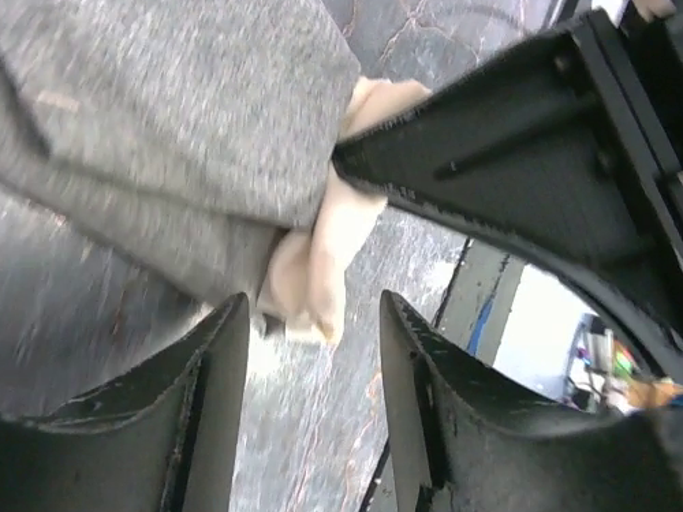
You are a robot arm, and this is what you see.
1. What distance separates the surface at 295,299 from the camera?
16.7 cm
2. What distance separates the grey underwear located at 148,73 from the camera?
12.0 cm
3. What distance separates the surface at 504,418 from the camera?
6.9 cm
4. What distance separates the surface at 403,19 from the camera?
21.7 cm
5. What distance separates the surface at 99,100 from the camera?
11.2 cm
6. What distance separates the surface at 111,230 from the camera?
12.1 cm
